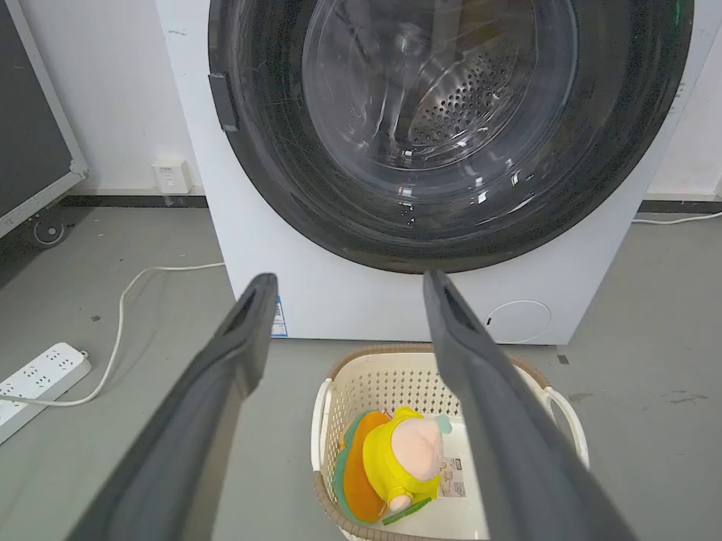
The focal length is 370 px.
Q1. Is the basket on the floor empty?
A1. No, it is not.

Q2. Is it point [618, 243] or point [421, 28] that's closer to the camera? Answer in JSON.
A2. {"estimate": "point [421, 28]"}

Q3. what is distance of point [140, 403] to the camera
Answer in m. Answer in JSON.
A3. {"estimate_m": 0.634}

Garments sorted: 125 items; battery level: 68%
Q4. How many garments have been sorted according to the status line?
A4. 125 items.

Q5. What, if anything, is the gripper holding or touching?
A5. The gripper does not appear to be holding anything.

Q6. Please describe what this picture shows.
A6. The picture shows two gripper fingers above a light-coloured basket containing a colourful soft toy, in front of a white front-loading washing machine on a grey floor, with a white power strip to the left.

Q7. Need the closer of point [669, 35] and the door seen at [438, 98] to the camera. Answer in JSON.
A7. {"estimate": "point [669, 35]"}

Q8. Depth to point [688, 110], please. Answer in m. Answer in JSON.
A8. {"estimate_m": 0.897}

